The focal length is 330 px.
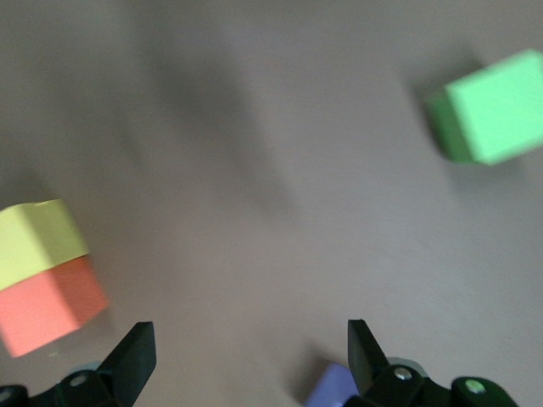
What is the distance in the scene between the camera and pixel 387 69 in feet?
0.96

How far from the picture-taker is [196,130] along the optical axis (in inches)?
12.40

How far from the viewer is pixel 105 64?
12.47 inches

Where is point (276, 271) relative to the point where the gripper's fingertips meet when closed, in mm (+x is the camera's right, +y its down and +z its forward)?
(13, 6, 159)

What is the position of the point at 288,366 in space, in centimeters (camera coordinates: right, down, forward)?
(1.6, 16.5, 33.3)

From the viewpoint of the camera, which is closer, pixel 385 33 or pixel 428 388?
pixel 428 388

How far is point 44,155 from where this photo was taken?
33.3 cm

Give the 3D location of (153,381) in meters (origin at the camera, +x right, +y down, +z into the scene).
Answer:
(-0.129, 0.191, 0.350)

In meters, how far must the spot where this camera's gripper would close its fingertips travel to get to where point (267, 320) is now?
0.17

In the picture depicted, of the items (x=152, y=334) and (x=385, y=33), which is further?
(x=385, y=33)

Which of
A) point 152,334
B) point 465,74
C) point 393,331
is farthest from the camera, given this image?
point 393,331

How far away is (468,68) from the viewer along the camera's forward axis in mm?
286

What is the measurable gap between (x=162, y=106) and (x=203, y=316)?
21.4cm

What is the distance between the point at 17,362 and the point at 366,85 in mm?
471

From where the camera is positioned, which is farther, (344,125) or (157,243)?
(157,243)

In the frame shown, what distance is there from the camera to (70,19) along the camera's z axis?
315 mm

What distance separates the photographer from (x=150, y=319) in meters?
0.34

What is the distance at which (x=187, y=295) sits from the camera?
33.5 cm

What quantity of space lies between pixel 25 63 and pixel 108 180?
14.2 cm

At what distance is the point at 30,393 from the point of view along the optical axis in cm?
36.7

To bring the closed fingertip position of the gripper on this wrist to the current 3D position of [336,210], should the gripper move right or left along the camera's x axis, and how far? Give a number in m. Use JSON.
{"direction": "right", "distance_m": 0.070}

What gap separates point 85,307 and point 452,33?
0.42 m

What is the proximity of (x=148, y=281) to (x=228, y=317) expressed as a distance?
0.295 feet

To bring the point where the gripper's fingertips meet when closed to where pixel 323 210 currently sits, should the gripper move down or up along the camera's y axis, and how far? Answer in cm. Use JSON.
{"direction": "up", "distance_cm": 5.4}

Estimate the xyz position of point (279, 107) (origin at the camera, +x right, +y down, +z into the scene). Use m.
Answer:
(0.006, -0.091, 0.305)

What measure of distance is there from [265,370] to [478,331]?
21.1cm

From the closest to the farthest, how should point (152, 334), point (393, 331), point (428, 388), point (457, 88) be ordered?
point (428, 388), point (152, 334), point (457, 88), point (393, 331)
